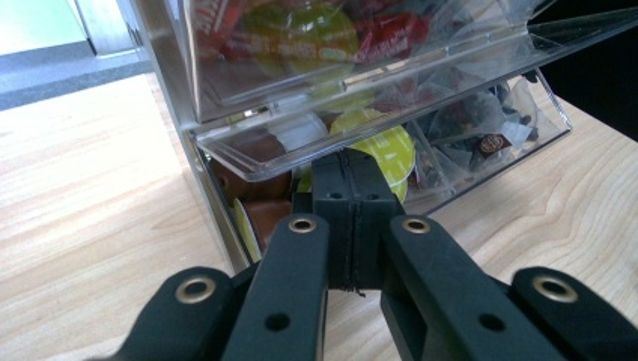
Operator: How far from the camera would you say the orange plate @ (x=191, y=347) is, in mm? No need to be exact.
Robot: Can't see any orange plate
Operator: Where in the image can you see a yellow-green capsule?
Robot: (x=387, y=148)
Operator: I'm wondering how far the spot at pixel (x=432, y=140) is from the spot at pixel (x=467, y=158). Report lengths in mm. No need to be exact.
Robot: 28 mm
